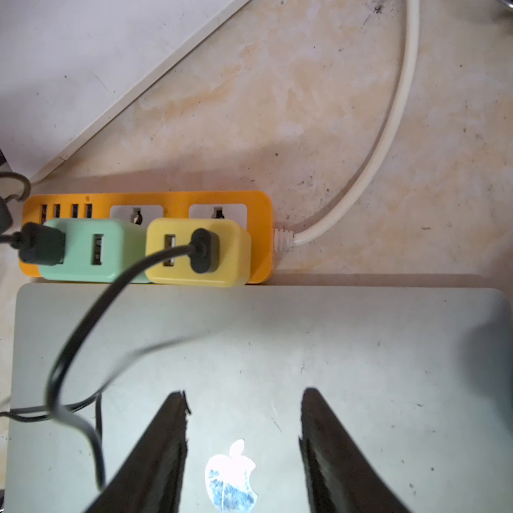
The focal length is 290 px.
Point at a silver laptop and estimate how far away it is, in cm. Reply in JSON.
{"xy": [404, 355], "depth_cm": 15.9}
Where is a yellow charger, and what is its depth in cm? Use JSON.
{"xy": [167, 232], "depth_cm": 12.3}
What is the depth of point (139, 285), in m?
0.186
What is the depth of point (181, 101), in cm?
20.8
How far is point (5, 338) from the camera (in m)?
0.213
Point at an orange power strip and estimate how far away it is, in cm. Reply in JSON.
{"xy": [45, 207], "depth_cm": 18.7}
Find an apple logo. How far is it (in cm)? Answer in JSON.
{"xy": [230, 482], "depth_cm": 16.5}
